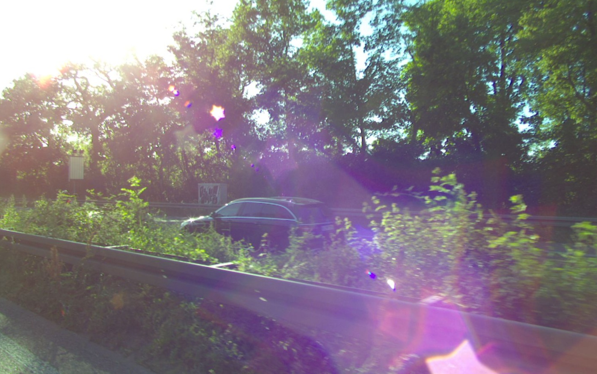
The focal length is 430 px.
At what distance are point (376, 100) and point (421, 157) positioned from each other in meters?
3.77

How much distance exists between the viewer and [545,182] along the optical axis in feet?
55.1

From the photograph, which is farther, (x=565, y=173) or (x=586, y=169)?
(x=565, y=173)

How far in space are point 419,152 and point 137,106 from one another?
22546 mm

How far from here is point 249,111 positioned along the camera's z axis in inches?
1113

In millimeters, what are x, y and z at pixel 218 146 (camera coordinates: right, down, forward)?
(-6007, -2915, 31531)

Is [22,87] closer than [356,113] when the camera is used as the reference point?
No

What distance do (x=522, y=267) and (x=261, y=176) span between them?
61.5 feet

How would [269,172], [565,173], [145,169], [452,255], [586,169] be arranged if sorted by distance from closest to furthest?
[452,255] < [586,169] < [565,173] < [269,172] < [145,169]

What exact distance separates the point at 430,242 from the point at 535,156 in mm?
16343

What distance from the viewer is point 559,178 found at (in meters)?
17.0

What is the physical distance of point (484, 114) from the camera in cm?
1837

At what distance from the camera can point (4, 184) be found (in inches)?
2106

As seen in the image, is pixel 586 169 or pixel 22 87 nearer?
pixel 586 169

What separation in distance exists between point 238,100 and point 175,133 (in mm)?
5262

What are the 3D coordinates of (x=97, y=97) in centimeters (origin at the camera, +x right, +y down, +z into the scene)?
(-1756, -754, 3602)

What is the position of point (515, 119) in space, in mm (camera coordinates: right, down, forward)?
(8769, -2660, 17973)

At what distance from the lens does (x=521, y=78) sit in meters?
29.8

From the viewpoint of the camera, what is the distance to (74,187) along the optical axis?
1641 inches

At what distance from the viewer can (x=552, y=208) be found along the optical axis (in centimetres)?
1642

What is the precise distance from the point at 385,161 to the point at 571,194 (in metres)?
7.49

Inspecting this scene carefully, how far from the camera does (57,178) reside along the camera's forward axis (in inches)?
1654

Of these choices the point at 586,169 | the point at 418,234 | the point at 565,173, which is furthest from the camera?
the point at 565,173
